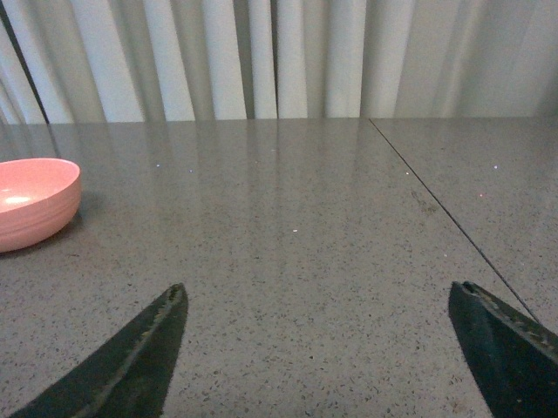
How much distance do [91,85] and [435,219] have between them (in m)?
0.69

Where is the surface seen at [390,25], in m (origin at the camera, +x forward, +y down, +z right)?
(0.644, -0.352, 0.207)

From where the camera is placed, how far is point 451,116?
745mm

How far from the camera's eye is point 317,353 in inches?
8.82

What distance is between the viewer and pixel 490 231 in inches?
13.60

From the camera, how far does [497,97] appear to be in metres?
0.72

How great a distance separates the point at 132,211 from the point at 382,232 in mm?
272

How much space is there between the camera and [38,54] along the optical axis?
64.9 cm

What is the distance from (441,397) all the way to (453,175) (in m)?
0.34

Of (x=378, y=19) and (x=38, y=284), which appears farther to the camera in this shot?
(x=378, y=19)

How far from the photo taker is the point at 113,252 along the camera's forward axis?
0.32m

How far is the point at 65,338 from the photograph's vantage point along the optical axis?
237mm

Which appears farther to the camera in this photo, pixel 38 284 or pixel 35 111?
pixel 35 111

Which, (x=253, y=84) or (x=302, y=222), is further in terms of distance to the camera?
(x=253, y=84)

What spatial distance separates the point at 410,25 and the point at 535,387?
2.359 feet

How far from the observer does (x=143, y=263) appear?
1.006ft

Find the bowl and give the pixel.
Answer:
(32, 201)

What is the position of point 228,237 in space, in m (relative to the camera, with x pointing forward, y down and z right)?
(0.342, 0.024, -0.050)
